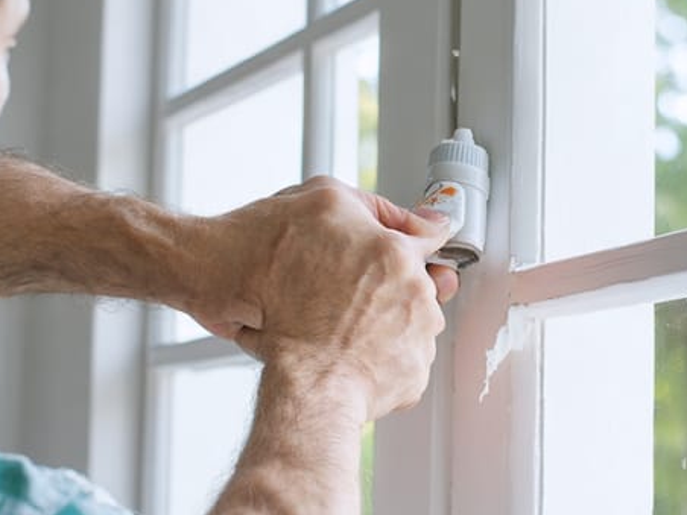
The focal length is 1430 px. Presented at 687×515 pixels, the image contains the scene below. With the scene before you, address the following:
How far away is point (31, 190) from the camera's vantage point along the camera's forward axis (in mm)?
1047

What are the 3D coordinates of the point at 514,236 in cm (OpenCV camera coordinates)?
(11, -1, 96)

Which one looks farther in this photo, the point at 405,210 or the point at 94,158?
the point at 94,158

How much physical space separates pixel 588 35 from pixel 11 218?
0.43 metres

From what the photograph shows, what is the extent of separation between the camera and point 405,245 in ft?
2.94

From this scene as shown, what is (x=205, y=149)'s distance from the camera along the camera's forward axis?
5.28ft

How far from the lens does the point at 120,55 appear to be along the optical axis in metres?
1.66

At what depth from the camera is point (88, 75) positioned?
1.69m

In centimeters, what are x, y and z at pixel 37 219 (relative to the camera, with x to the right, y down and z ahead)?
(-22, -3, 104)

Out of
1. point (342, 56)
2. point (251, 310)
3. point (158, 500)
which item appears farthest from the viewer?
point (158, 500)

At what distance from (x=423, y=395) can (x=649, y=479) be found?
184 mm

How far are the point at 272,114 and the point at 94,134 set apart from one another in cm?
23

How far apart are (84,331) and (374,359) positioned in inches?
32.4

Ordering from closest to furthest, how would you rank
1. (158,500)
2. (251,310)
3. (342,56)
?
(251,310), (342,56), (158,500)

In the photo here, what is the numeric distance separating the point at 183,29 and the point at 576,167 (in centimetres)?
80

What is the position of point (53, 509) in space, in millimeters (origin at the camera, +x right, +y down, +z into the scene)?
(-121, 106, 606)

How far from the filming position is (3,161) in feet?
3.54

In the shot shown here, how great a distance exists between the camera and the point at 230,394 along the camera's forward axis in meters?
1.60

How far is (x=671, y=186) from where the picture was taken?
0.89 metres

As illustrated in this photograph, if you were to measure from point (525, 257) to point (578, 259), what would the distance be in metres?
0.06

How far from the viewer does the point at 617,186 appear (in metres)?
0.94

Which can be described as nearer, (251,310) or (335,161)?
(251,310)

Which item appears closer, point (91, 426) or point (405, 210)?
point (405, 210)
